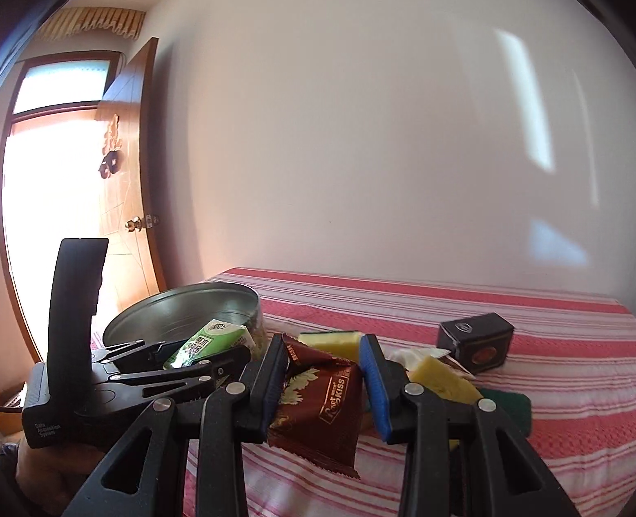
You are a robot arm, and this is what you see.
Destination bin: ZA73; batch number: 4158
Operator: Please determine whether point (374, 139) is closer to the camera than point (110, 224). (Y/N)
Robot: Y
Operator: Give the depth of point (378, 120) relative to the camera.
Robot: 20.2 inches
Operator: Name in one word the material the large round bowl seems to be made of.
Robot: Metal
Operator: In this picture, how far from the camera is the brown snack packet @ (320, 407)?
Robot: 3.2 inches
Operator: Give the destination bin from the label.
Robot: The destination bin is ZA73.
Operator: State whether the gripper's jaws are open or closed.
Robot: Open, around a packet
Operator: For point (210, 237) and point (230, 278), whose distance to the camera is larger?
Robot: Point (210, 237)
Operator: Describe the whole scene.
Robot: A black gripper reaches over a table covered with a red and white striped cloth, with a brown packet between its jaws. A round metal bowl holding a green and white packet, some yellow and green sponges and a small dark box are also on the table. Behind them are a plain pale wall with patches of sunlight and an open wooden door letting in bright light.
